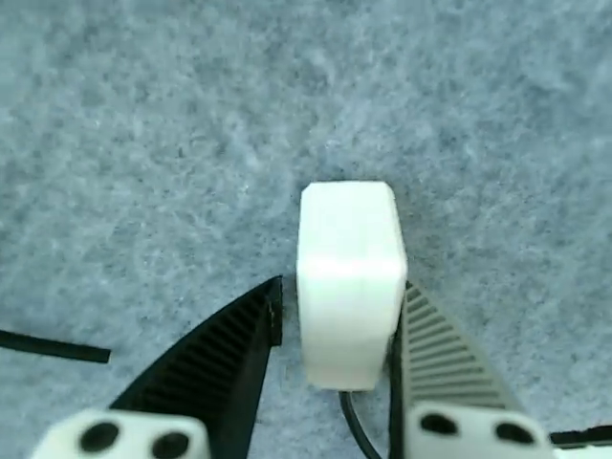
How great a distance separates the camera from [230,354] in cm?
9.7

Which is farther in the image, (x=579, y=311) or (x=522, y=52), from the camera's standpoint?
(x=579, y=311)

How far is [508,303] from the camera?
134mm

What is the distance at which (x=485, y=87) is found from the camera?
9.5 cm

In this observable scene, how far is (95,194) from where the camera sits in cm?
10.1

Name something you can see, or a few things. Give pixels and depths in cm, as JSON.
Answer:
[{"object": "white corded block", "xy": [350, 250], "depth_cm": 9.0}]

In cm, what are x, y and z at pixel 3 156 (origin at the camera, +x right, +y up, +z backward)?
(-6.6, 1.6, -9.4)

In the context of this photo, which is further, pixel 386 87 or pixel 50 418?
pixel 50 418

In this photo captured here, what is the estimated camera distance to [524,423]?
0.074 meters

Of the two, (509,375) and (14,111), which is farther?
(509,375)

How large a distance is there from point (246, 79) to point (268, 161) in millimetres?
19

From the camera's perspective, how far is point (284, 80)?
9.0cm

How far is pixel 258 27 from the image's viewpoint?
8.4 cm

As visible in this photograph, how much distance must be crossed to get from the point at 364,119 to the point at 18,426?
0.496 feet

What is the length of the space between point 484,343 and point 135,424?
113 millimetres

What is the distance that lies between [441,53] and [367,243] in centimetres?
4.3

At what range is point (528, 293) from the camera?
133 mm

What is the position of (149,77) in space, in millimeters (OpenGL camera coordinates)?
(-31, 31, -88)
